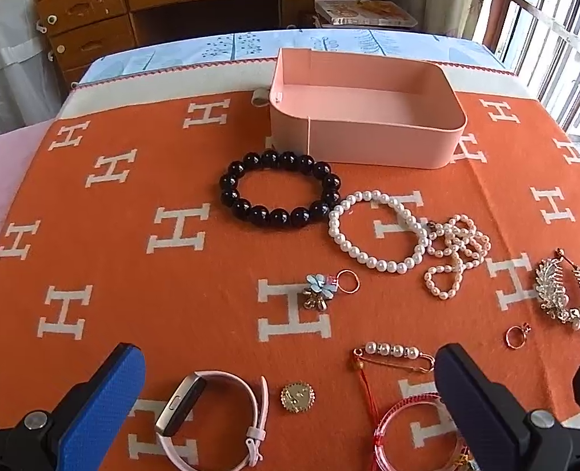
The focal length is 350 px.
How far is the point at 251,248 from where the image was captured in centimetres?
25.5

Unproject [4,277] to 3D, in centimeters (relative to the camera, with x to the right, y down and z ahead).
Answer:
(-26.0, 3.7, 24.0)

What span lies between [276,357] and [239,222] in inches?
4.30

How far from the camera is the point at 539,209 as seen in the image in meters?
0.274

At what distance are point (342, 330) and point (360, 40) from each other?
1.413 ft

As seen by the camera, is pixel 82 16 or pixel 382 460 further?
pixel 82 16

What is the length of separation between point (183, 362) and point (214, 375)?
30mm

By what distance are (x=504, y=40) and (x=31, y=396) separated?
3.917 feet

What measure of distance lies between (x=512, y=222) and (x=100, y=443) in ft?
1.051

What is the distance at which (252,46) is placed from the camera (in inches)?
17.60

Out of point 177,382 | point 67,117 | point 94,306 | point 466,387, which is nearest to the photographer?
point 466,387

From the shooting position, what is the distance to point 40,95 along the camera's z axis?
3.428ft

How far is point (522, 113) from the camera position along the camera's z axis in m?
0.364

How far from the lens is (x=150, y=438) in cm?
17.7

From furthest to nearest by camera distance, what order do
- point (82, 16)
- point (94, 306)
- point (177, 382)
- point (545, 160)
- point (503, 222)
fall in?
1. point (82, 16)
2. point (545, 160)
3. point (503, 222)
4. point (94, 306)
5. point (177, 382)

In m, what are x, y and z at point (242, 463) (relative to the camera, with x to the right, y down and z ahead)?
(-0.026, 0.123, 0.160)

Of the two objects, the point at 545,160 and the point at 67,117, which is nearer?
the point at 545,160

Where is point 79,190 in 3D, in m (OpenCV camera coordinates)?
(-0.203, -0.044, 0.294)

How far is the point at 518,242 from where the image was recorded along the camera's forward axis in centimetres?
25.3

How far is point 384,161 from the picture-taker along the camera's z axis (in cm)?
29.0

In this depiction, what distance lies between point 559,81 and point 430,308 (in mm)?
771

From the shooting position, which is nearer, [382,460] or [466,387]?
[466,387]

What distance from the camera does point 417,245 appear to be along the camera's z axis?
249 millimetres
